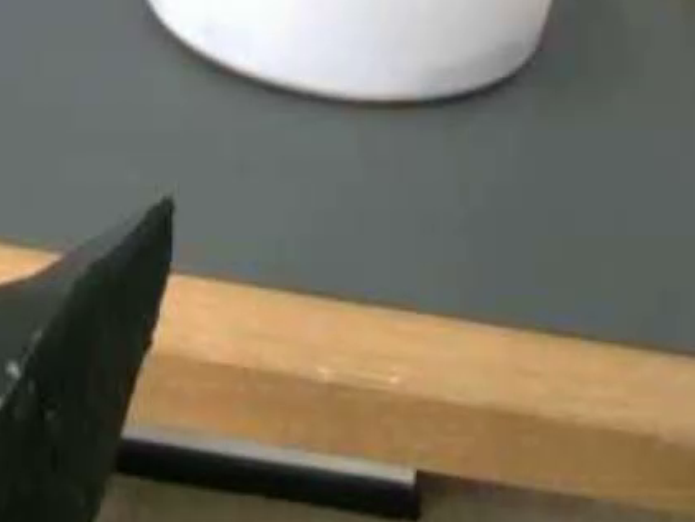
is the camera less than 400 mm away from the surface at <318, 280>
Yes.

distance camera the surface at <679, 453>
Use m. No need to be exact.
0.23 m.

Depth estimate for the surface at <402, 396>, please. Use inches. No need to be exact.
9 in.

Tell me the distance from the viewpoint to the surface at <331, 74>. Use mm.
322 mm.

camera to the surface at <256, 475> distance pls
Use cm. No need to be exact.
124 cm.

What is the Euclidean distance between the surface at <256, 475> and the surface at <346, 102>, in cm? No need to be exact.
97 cm.

